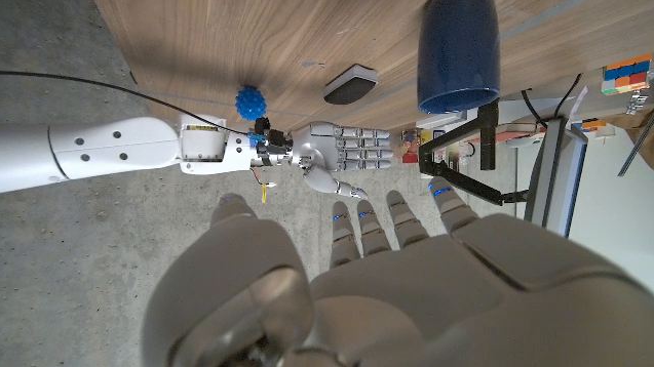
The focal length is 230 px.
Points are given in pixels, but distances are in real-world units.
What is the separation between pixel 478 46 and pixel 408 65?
183mm

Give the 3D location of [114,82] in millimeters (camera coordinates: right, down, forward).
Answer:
(-584, -254, 641)

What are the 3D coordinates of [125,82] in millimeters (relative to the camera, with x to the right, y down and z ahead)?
(-563, -259, 652)

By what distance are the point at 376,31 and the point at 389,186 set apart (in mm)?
929

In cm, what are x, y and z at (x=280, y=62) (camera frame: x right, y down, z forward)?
(-7.6, -18.3, 38.4)

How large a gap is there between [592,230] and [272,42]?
93.36 inches

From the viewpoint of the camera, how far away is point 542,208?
491mm

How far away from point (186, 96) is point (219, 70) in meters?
0.17

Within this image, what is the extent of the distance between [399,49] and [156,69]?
0.41 metres

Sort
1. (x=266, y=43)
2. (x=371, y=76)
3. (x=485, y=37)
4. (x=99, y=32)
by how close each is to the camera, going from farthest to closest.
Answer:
(x=99, y=32)
(x=371, y=76)
(x=266, y=43)
(x=485, y=37)

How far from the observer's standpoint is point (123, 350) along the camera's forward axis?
62.3 cm

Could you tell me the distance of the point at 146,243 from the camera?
0.66 meters

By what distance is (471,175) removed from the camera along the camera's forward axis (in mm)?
1604

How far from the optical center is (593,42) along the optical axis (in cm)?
34.7

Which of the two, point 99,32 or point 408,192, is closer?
point 99,32

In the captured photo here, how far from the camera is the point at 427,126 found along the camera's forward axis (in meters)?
0.80

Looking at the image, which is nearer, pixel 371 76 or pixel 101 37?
pixel 371 76

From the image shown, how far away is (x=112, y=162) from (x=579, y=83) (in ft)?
2.93

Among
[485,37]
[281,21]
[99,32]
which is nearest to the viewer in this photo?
[485,37]

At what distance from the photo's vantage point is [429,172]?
2.694 feet

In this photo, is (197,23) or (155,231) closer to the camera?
(197,23)

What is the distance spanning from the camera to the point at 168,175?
2.302 feet

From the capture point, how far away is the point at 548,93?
589mm
